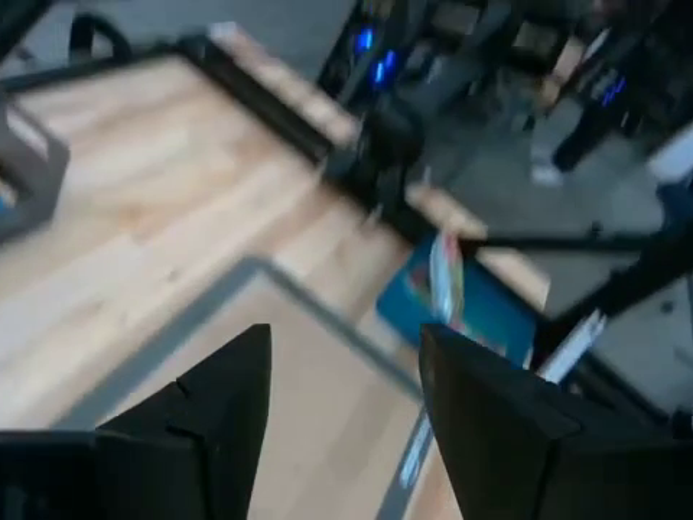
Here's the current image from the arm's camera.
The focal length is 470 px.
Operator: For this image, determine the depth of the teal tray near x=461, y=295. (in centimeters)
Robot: approx. 61.6 cm
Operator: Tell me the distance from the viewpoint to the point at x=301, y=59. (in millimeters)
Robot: approx. 2423 mm
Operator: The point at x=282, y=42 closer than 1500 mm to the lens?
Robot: no
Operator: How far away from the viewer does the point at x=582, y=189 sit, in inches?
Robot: approx. 131.5 in
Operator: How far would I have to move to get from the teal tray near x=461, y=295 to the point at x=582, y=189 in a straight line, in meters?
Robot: approx. 3.134 m
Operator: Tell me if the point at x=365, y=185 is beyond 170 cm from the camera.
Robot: no
